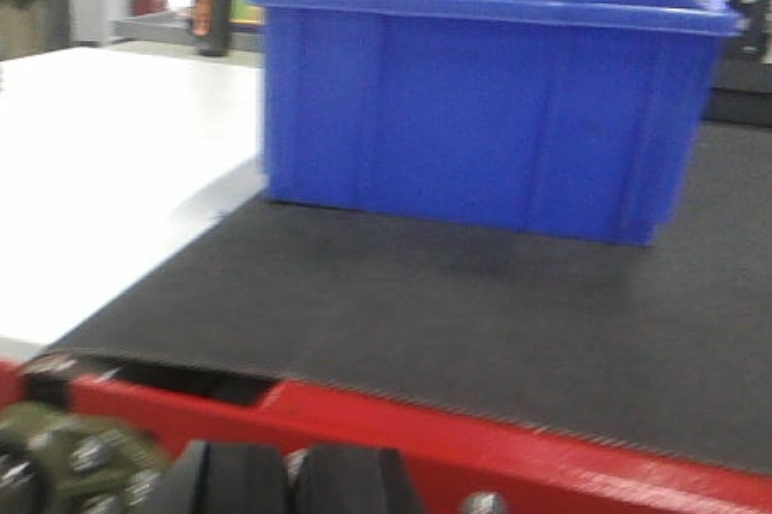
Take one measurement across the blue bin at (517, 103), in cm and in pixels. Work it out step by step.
Actual size ≈ 31.4 cm
Edge pixels: (266, 84), (699, 117)
Size in pixels = √((699 − 266)² + (117 − 84)²) = 434 px
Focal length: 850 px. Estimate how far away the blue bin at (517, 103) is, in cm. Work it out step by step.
Depth = focal length × actual size ÷ size in pixels = 850 × 31.4 ÷ 434 = 61.5 cm
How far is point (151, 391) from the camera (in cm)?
41.4
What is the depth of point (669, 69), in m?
0.59
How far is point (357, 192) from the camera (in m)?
0.69
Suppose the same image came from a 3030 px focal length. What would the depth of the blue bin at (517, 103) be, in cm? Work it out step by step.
Depth = focal length × actual size ÷ size in pixels = 3030 × 31.4 ÷ 434 = 219.2 cm
